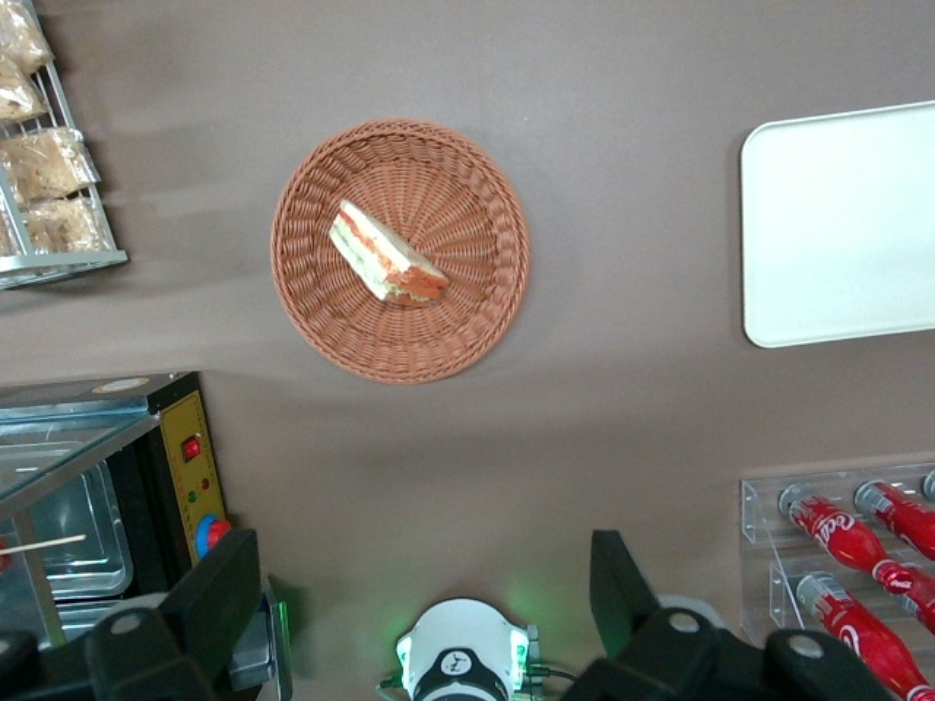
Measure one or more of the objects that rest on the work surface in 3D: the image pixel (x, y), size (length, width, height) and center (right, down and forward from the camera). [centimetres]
brown wicker basket: [427, 181]; [28.7, 28.4, 5.2]; [-7.6, -11.1, 66.6] cm

